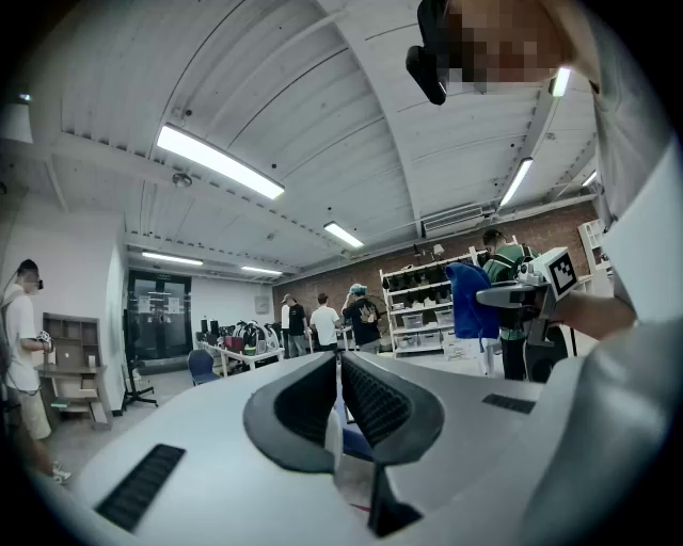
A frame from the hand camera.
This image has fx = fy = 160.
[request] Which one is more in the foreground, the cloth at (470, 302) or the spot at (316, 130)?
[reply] the cloth at (470, 302)
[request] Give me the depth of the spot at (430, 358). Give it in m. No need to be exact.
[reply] about 2.7 metres
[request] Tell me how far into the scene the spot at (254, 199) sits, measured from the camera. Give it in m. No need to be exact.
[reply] about 2.0 metres
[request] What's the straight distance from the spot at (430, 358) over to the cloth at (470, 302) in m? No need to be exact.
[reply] about 3.4 metres
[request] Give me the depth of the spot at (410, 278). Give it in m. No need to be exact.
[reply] about 3.4 metres
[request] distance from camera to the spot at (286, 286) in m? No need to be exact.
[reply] about 5.8 metres
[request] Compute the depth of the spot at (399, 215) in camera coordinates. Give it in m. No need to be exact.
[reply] about 3.1 metres
